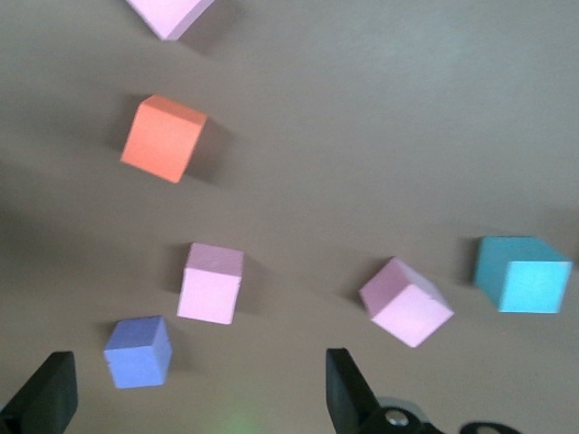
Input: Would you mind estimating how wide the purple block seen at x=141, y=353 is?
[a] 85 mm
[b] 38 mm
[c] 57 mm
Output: [a] 85 mm
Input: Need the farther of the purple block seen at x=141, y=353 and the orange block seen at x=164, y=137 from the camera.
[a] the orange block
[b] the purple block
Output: [b] the purple block
